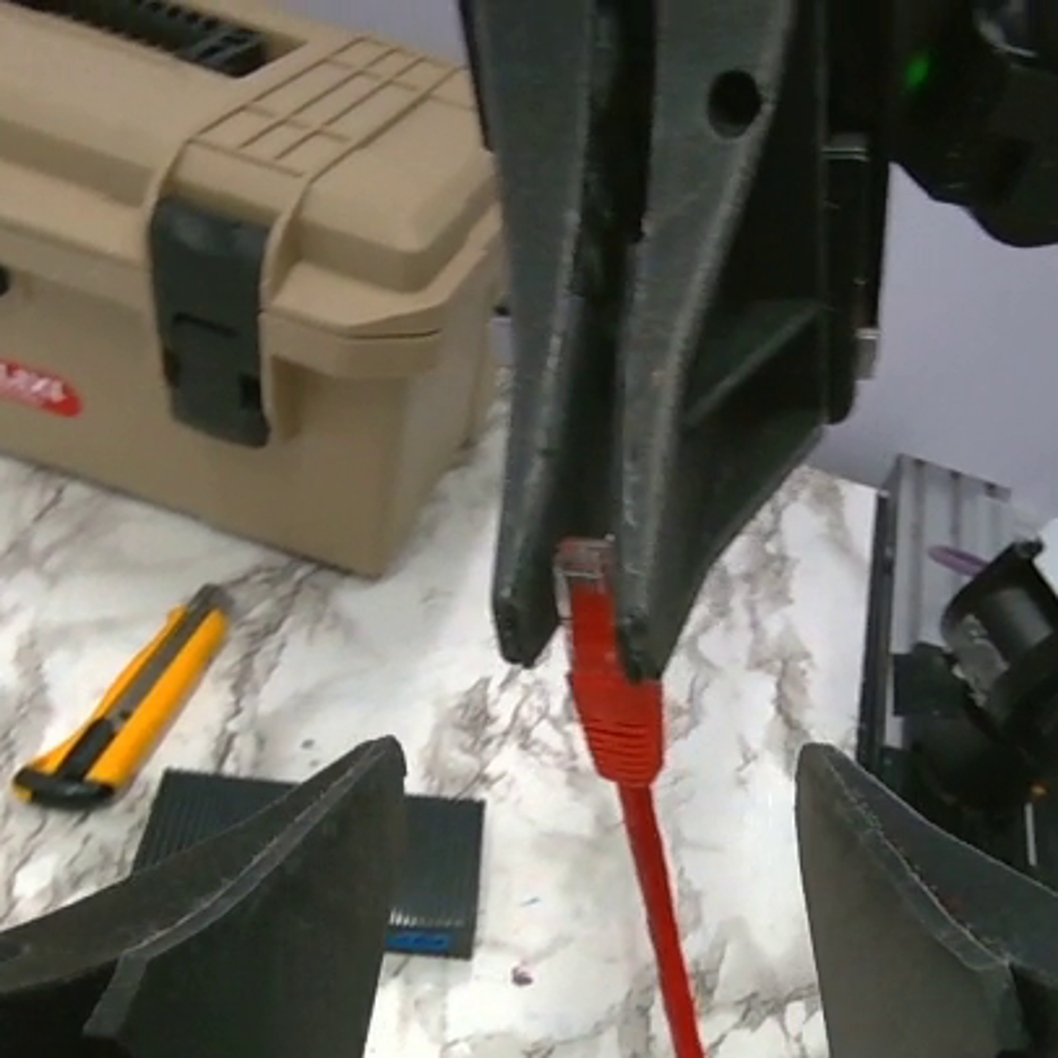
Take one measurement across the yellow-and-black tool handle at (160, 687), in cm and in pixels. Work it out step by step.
Physical span ≈ 13.0 cm
Endpoints: (46, 804), (231, 616)
Span in pixels = √((231 - 46)² + (804 - 616)²) = 264 px
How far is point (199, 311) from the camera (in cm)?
44.0
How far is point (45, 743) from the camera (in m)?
0.463
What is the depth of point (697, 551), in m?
0.167
